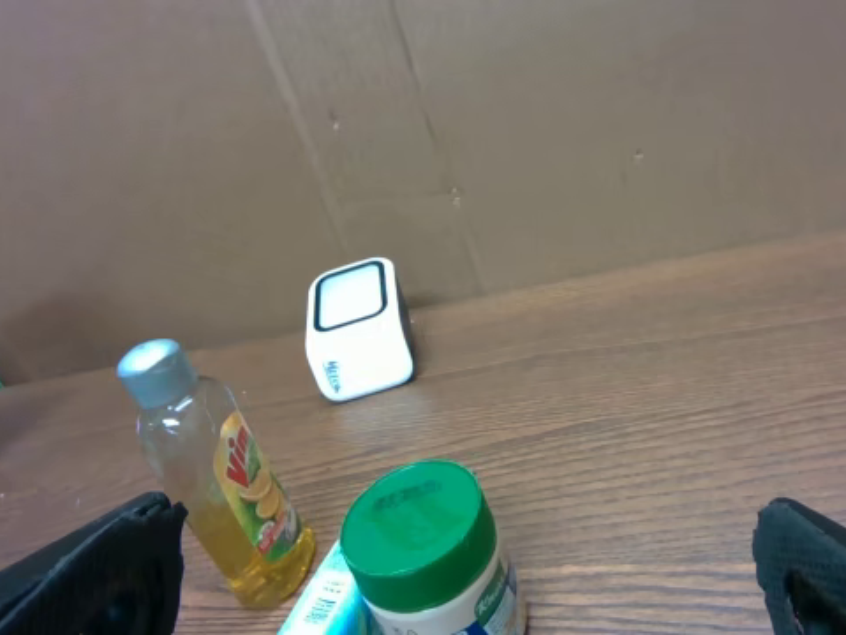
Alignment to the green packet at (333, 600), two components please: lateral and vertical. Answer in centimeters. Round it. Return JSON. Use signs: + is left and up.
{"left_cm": 7, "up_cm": -16}

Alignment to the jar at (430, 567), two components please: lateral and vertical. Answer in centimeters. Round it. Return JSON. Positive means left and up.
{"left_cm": 2, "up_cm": -11}

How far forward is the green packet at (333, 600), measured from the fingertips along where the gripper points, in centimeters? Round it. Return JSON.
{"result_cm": 11}

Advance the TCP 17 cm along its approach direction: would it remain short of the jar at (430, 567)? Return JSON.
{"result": false}

